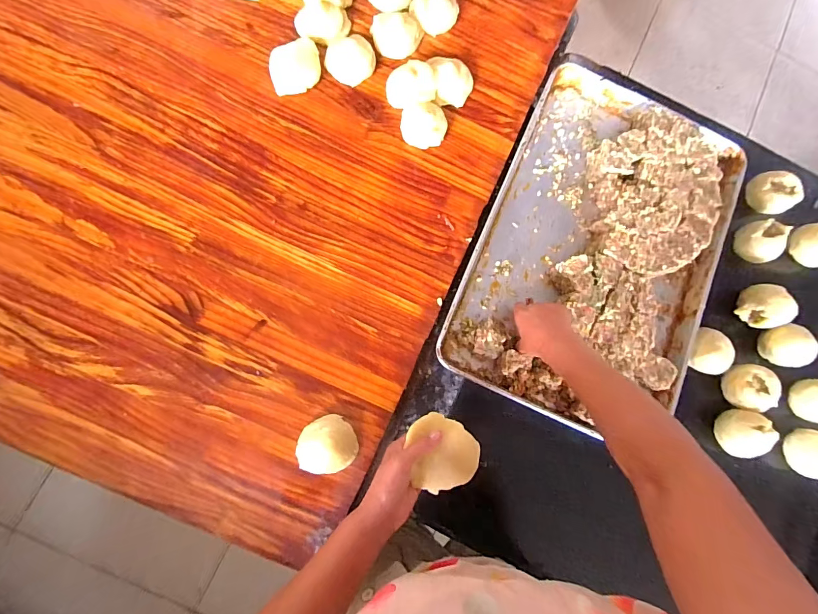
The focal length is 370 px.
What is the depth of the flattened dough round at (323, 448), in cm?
54.4
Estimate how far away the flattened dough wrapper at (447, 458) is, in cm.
48.4
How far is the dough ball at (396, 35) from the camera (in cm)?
64.1
